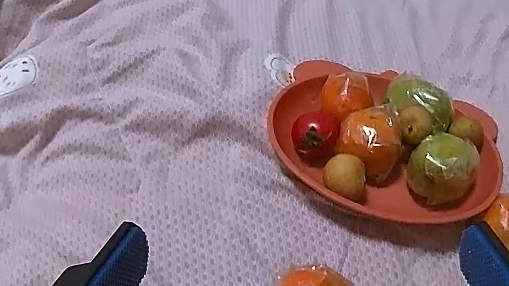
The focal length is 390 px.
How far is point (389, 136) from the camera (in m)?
0.23
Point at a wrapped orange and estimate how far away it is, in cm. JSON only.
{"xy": [348, 94], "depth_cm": 25.4}
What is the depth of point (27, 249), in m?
0.17
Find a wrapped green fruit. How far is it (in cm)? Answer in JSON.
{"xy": [420, 100], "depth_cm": 25.3}
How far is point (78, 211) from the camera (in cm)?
19.7
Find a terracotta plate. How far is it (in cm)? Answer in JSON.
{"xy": [285, 124], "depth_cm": 24.8}
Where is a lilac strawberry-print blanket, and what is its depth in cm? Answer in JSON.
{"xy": [189, 71], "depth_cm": 26.3}
